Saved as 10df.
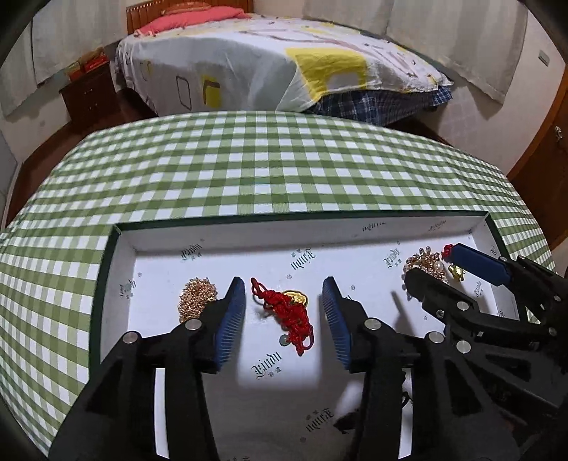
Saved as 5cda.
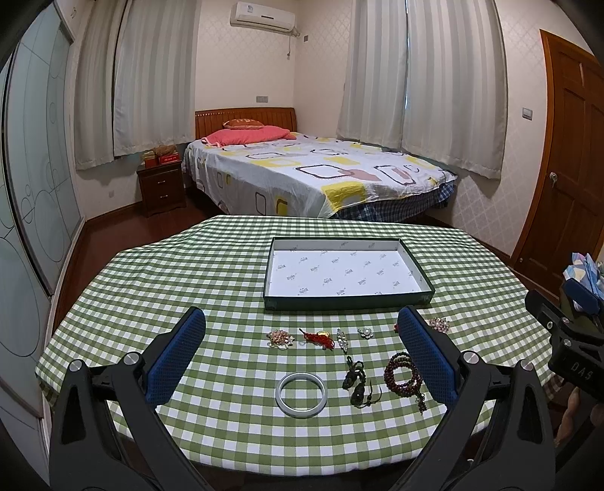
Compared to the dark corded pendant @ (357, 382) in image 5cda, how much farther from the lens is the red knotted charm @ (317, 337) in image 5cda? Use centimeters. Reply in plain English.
Roughly 6.0 cm.
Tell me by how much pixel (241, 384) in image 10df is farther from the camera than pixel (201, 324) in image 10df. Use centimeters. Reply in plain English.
By about 2.6 cm.
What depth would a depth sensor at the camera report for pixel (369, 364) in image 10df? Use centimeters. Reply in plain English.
The depth is 6.1 cm.
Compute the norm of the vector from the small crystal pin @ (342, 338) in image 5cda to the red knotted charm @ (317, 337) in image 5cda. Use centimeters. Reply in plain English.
I'd say 4.3 cm.
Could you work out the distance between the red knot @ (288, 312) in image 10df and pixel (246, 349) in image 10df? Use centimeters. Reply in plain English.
Straight line: 3.4 cm.
